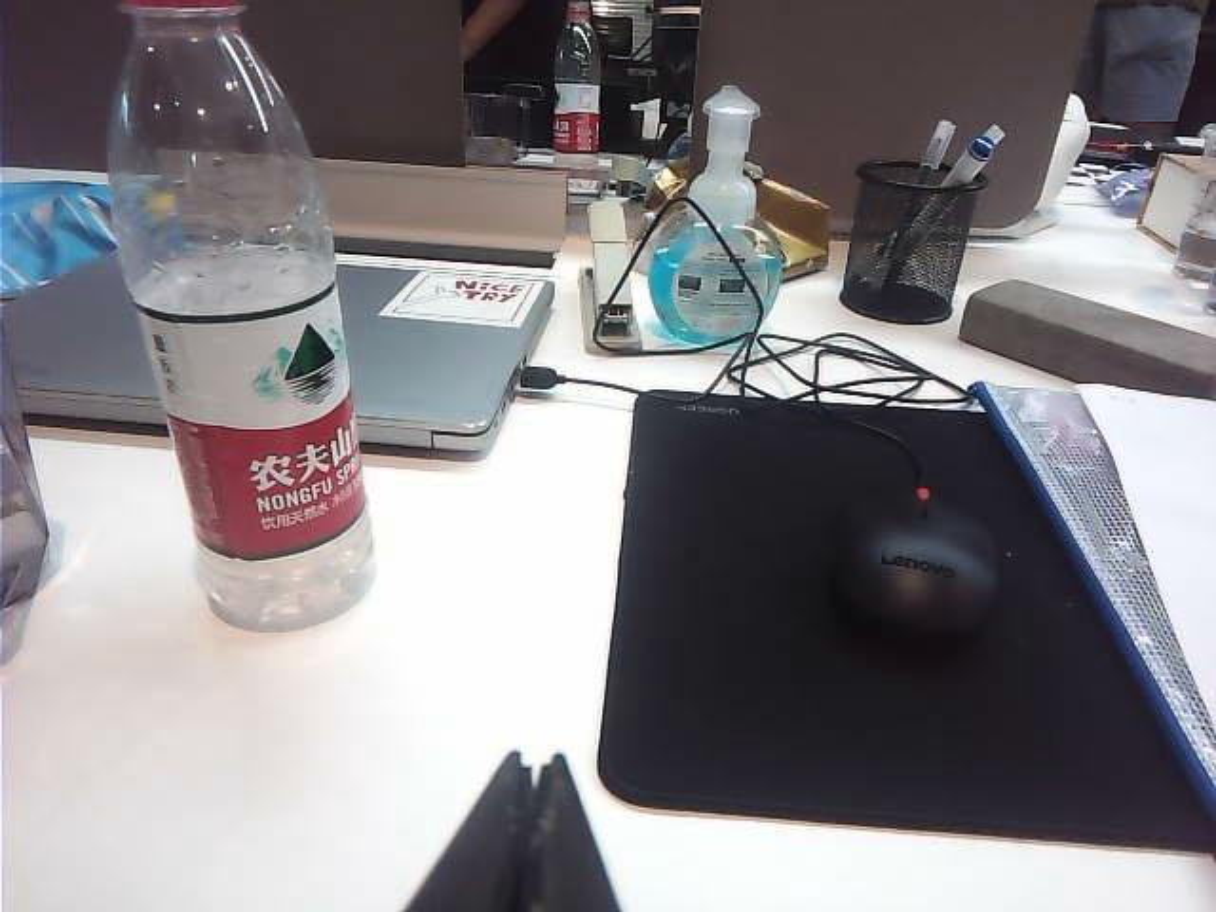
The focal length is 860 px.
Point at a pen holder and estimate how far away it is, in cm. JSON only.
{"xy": [909, 238], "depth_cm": 61.8}
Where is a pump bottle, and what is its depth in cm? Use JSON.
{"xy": [709, 265], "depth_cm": 55.6}
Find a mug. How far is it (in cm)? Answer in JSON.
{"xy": [18, 534], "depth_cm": 32.9}
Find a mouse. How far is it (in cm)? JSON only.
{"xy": [918, 565], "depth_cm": 33.0}
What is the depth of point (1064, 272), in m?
0.766
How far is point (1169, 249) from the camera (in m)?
0.848
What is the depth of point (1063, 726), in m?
0.303
